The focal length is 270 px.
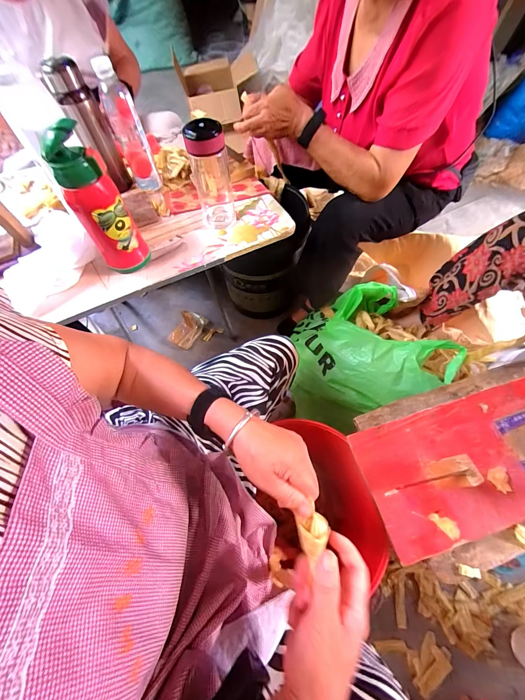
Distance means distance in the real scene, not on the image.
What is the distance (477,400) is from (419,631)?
0.595 metres

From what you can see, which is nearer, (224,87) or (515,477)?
(515,477)

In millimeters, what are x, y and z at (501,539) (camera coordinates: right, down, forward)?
(317, 251, 362)

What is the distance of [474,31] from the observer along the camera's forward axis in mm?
500

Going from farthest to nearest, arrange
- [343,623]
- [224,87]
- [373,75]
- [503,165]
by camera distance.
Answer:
[224,87], [503,165], [373,75], [343,623]

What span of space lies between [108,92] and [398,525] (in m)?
0.946

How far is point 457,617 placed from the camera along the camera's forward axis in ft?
2.090

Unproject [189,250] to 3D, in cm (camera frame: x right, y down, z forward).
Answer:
(-15.3, -21.0, 57.3)

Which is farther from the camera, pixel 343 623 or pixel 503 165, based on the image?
pixel 503 165

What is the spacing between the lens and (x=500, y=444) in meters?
0.409

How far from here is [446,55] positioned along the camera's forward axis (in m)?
0.496

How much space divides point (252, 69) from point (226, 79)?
0.195m

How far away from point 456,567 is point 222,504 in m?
0.312

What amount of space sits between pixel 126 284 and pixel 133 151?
334 mm

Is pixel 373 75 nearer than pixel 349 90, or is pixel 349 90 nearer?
pixel 373 75

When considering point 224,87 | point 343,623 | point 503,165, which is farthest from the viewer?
point 224,87

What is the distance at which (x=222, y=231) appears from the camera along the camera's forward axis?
23.30 inches

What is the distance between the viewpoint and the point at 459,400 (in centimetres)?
44.3

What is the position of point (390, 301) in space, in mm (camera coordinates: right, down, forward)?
(372, -141, 796)

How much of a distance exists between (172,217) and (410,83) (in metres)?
0.547

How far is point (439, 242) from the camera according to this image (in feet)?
2.923

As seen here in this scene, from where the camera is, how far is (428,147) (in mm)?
650

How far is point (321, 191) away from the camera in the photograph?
4.127ft
